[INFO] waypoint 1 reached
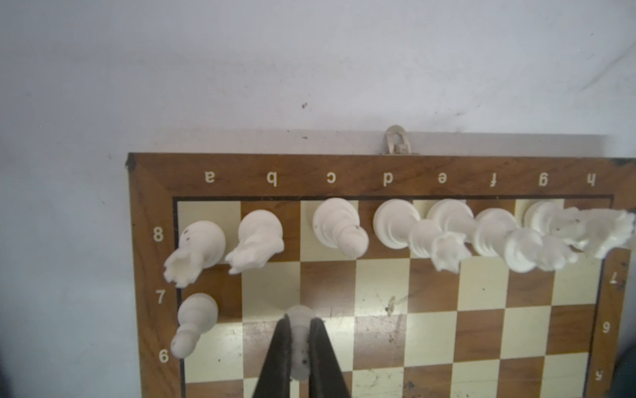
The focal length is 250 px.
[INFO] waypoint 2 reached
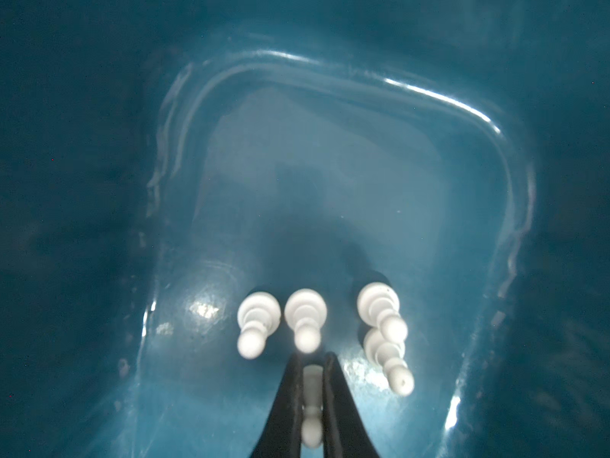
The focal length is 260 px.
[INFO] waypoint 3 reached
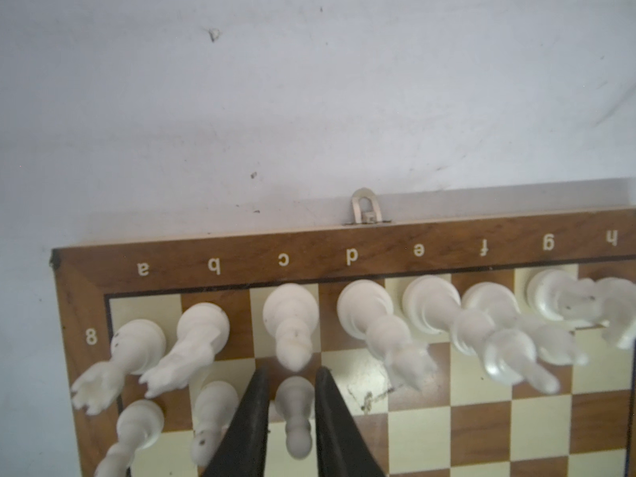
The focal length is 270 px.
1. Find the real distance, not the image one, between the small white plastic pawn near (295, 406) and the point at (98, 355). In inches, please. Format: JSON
{"value_in": 2.9}
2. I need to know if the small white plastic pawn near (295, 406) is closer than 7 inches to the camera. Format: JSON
{"value": true}
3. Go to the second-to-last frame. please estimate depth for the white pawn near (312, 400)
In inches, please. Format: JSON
{"value_in": 3.4}
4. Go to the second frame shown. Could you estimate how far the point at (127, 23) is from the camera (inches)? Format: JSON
{"value_in": 2.6}
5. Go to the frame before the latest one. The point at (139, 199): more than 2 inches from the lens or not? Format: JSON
{"value": true}
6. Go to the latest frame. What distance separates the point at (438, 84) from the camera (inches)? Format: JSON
{"value_in": 4.5}
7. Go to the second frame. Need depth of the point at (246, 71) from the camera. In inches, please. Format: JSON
{"value_in": 3.4}
